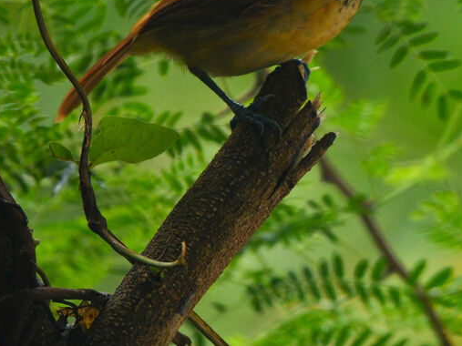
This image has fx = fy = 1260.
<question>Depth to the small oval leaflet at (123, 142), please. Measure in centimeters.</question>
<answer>approx. 39.7 centimeters</answer>
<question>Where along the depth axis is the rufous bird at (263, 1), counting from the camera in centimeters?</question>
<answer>approx. 51.0 centimeters</answer>
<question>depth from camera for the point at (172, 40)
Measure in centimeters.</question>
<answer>approx. 51.9 centimeters</answer>
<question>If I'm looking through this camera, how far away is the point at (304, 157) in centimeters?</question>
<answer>approx. 41.8 centimeters</answer>
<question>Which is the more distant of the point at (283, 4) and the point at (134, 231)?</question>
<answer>the point at (134, 231)</answer>
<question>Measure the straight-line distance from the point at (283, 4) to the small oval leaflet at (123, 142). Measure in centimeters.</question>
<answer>approx. 13.1 centimeters</answer>
